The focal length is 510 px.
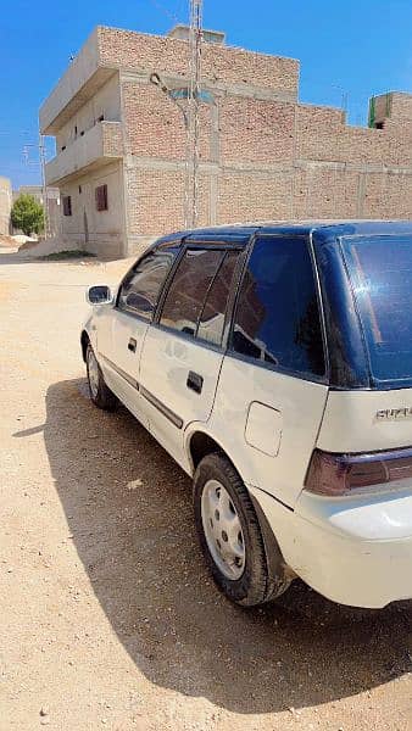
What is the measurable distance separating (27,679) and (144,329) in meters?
2.01

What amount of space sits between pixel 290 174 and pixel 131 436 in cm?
2148

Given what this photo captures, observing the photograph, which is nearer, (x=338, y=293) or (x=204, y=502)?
(x=338, y=293)

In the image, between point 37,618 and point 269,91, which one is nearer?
point 37,618

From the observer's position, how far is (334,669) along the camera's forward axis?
2.06 metres

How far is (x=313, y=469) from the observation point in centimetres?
175

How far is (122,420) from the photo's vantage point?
4621 mm

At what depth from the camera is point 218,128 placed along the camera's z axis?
69.6 feet

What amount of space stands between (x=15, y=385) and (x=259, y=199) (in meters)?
19.3

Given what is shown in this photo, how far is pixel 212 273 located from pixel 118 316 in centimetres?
146

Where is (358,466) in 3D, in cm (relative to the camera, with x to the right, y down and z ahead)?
(52, 34, 171)

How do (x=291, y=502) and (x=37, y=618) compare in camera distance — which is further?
(x=37, y=618)

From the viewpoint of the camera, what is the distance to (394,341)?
1.75 m

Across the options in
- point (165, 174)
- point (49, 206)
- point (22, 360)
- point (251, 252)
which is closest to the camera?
point (251, 252)

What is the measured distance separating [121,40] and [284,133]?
774 cm

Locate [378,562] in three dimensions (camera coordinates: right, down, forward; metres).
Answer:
(0.59, 0.67, 1.73)

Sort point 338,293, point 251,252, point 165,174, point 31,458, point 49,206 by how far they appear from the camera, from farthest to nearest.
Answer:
1. point 49,206
2. point 165,174
3. point 31,458
4. point 251,252
5. point 338,293

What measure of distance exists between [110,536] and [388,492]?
175cm

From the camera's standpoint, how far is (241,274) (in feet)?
7.70

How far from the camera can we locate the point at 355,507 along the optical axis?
1.74 metres

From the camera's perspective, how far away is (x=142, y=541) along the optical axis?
2.88 m

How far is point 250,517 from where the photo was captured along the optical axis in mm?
2121

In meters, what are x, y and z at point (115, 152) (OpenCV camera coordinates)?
(-3.48, -8.16, 19.50)
